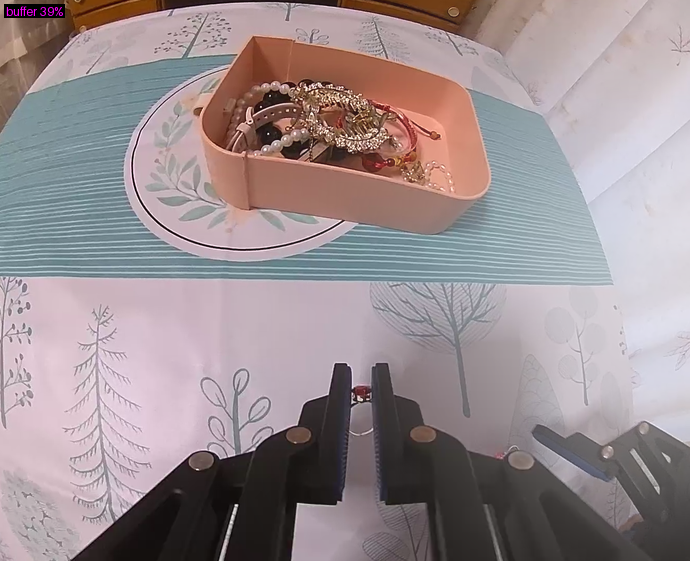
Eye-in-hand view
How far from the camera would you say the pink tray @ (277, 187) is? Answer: approx. 16.8 centimeters
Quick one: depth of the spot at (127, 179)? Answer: approx. 17.7 centimeters
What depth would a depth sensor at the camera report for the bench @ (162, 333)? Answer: approx. 15.2 centimeters
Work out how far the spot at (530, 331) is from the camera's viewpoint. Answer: approx. 19.9 centimeters
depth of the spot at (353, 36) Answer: approx. 28.8 centimeters
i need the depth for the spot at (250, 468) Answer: approx. 6.5 centimeters
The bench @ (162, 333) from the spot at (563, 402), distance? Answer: approx. 27.1 centimeters
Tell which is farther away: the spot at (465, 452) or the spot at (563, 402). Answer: the spot at (563, 402)
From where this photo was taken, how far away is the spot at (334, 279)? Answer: approx. 18.3 centimeters
